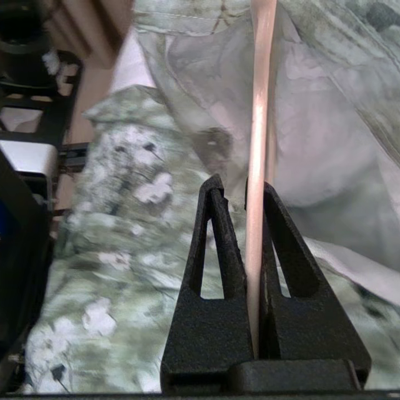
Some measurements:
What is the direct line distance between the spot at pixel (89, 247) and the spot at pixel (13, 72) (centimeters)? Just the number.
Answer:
33.9
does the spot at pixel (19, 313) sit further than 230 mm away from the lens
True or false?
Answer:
True.
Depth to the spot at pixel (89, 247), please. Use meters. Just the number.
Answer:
0.436
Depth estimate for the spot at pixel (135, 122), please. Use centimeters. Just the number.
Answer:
52.0
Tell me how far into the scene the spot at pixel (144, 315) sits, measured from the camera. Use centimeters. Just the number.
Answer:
36.9
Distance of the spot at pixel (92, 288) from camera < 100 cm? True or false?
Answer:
True.
